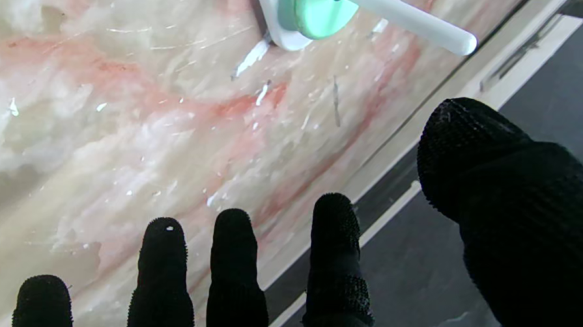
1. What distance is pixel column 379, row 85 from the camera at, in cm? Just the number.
43.0
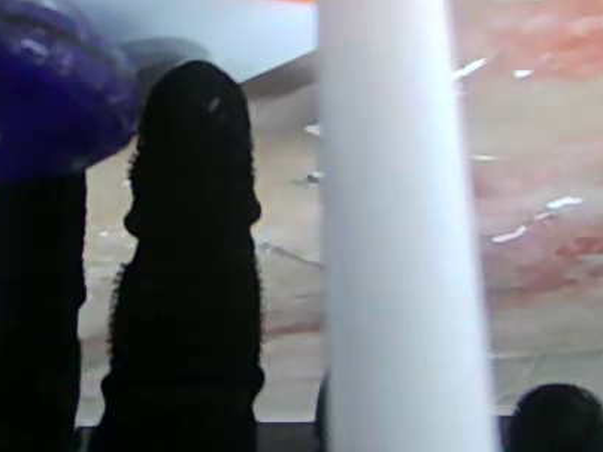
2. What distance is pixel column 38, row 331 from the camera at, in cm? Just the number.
13.7
